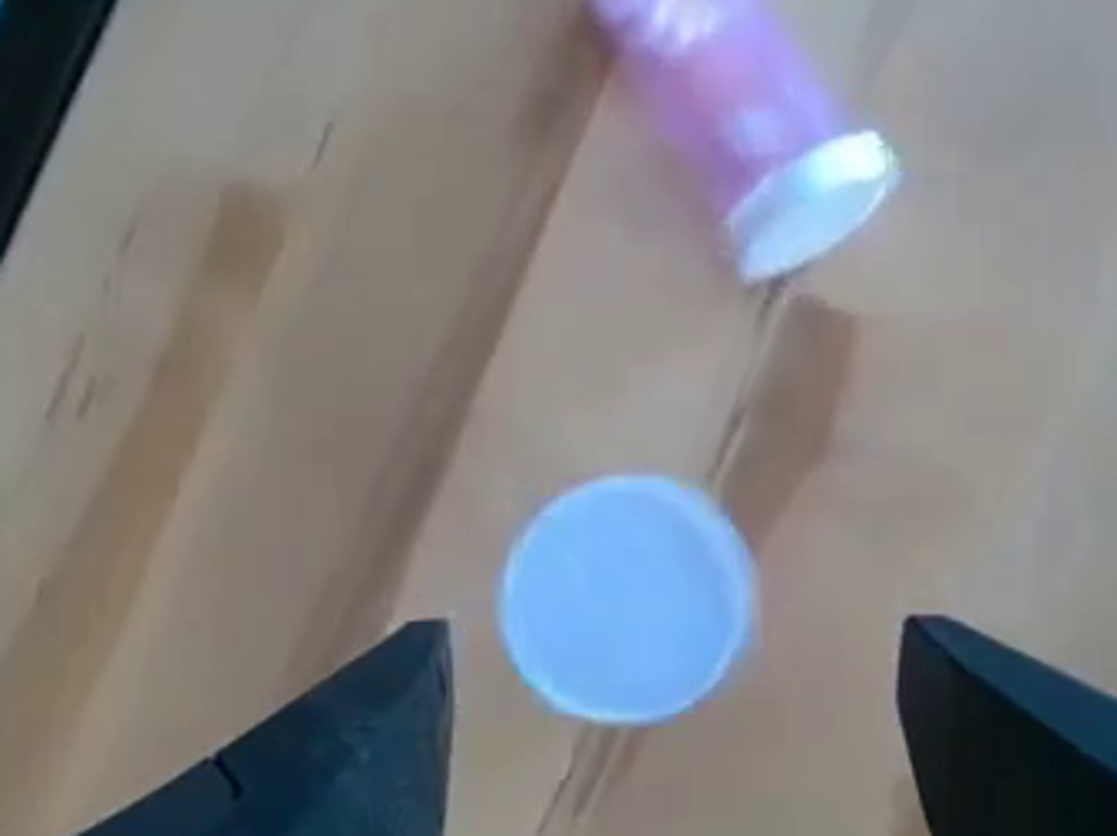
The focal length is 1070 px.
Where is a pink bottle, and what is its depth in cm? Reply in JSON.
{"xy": [794, 173], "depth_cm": 15.7}
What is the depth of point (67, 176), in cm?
19.8
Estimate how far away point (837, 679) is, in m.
0.170
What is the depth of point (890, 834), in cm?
16.6
